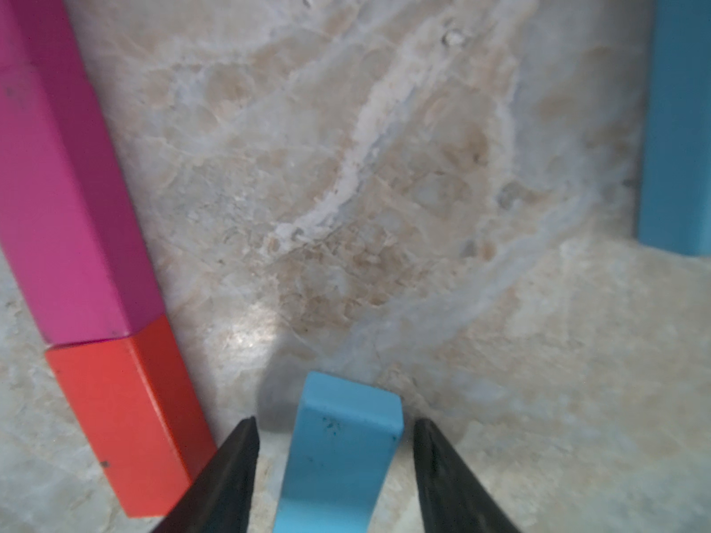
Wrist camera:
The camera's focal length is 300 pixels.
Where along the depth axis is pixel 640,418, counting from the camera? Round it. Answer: Around 0.09 m.
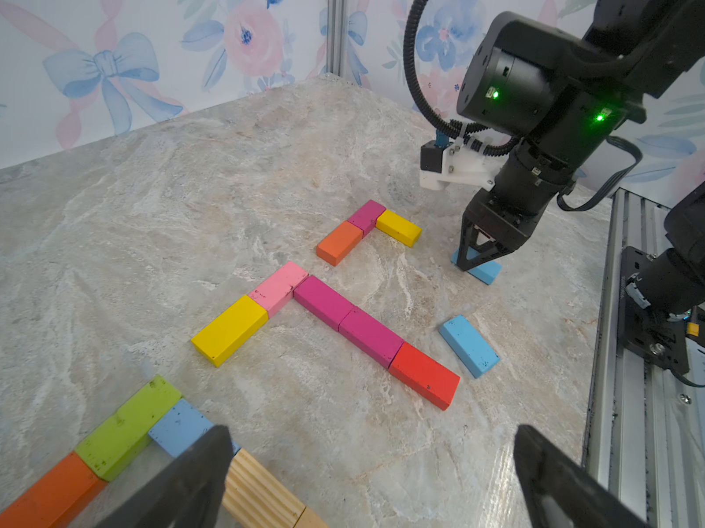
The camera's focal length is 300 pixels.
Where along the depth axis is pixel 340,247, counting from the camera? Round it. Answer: Around 0.36 m.
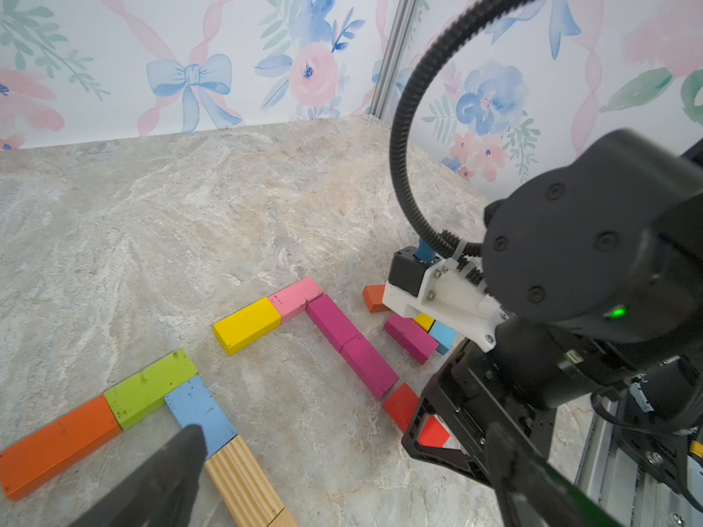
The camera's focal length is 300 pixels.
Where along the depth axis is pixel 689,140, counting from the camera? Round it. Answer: Around 0.47 m.
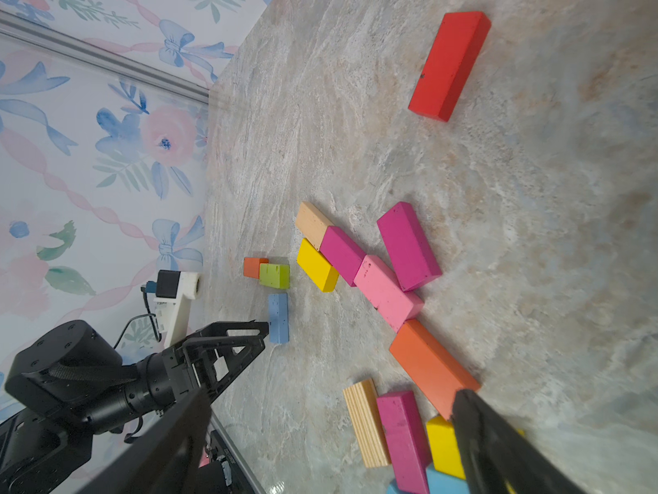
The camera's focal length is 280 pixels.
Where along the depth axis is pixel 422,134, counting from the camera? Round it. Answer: Around 0.23 m.
